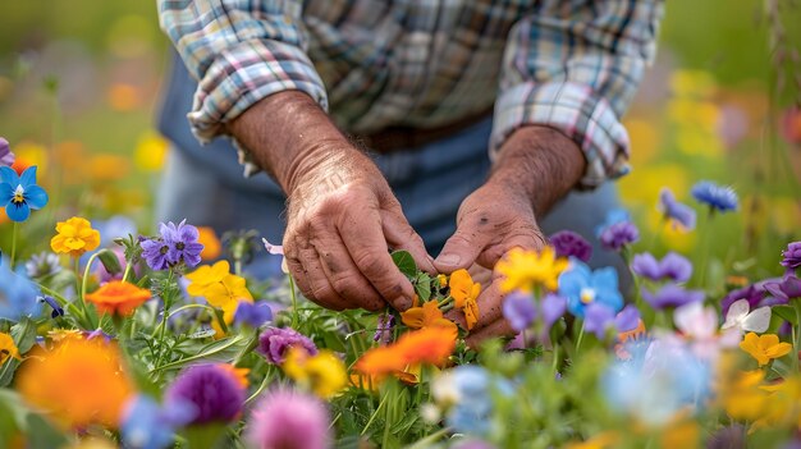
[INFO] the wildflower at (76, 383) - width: 6.5 cm
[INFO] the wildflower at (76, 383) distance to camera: 90.4 cm
